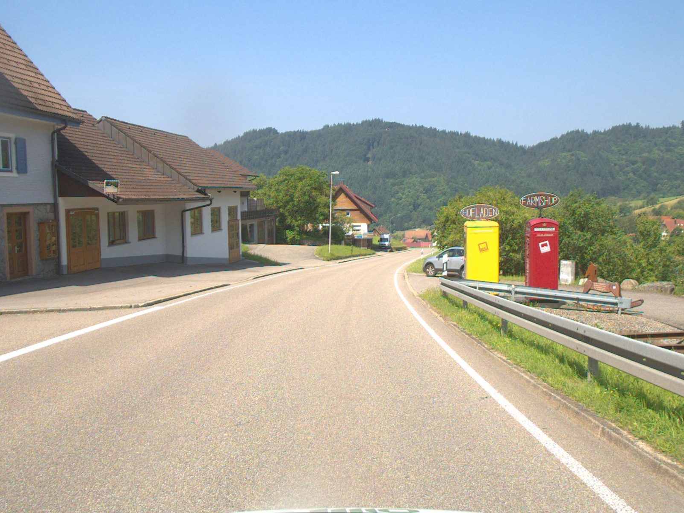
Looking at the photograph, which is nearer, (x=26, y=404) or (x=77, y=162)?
(x=26, y=404)

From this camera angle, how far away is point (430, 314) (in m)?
16.7

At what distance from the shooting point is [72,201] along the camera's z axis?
28774 millimetres

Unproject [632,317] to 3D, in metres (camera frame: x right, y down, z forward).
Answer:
(8.87, 1.78, 21.33)

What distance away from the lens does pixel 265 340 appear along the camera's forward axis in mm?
11552

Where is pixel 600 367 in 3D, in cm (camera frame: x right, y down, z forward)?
(275, 113, 741)

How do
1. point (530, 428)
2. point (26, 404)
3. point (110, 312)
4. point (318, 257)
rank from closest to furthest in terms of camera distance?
point (530, 428) < point (26, 404) < point (110, 312) < point (318, 257)

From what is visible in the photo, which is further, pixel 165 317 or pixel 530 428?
pixel 165 317

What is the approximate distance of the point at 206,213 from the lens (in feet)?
141

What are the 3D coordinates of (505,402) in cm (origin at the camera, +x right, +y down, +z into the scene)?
(170, 145, 723)

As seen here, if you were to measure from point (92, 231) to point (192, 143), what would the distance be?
22.8 meters

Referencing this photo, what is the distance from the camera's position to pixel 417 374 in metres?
8.79

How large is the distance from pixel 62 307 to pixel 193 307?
312 cm

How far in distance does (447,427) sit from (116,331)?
8012 mm

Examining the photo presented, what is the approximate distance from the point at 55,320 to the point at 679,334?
15654mm

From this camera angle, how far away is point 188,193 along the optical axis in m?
36.8

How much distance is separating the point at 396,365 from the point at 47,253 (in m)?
20.9

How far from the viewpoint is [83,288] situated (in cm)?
2370

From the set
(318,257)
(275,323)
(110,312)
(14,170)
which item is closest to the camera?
(275,323)

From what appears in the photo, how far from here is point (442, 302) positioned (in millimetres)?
17730

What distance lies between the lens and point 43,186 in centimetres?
2668

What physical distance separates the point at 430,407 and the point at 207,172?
39085 mm
